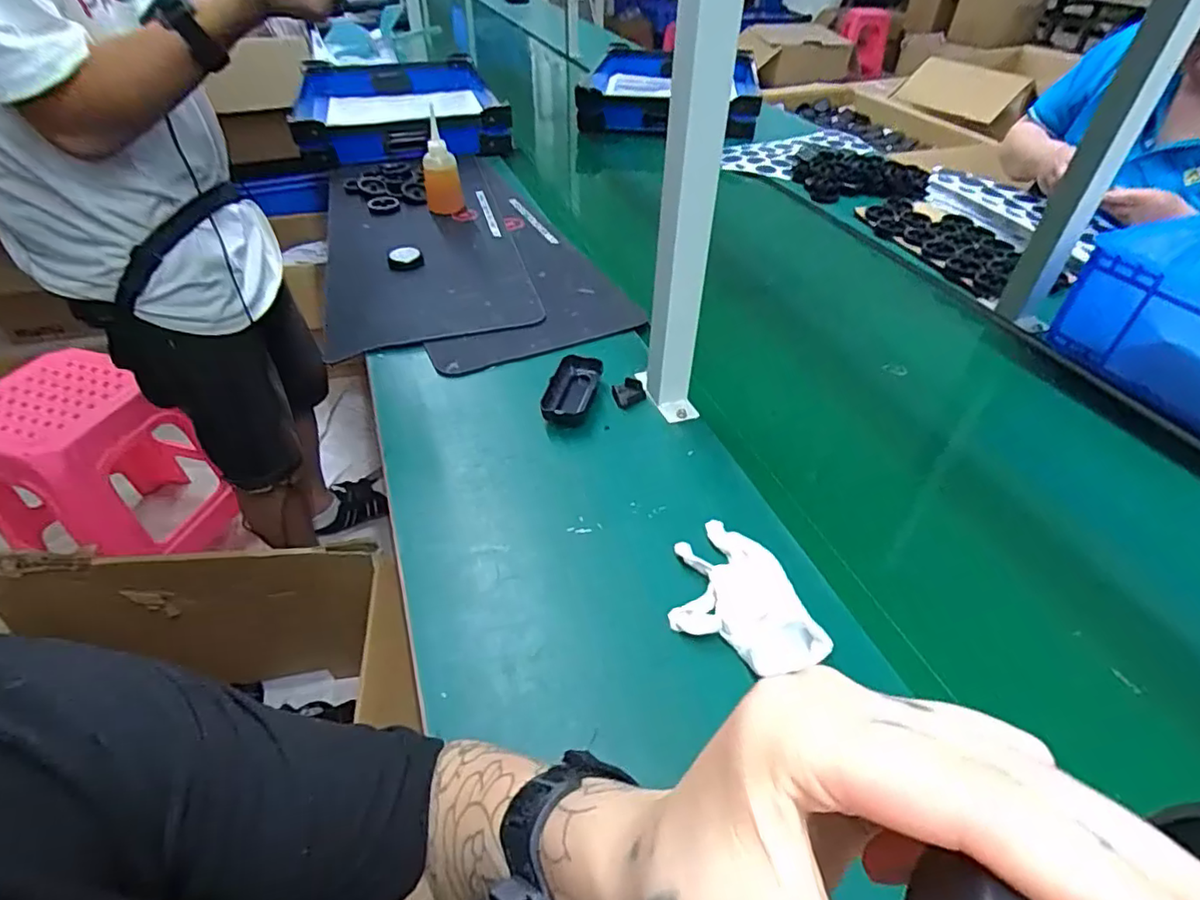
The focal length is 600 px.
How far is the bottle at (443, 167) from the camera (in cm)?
104.8
